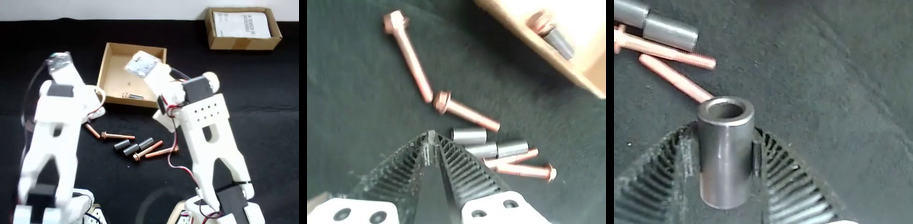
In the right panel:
What's the physical length of the dark grey sleeve near (726, 164)? Tell me briefly.
around 1.7 in

How wide must the gripper open to fit around the dark grey sleeve near (726, 164)? Tell me briefly.
Around 0.7 in, I'd say.

camera to the dark grey sleeve near (726, 164) distance pls
Tell me briefly.
The depth is 4.7 in.

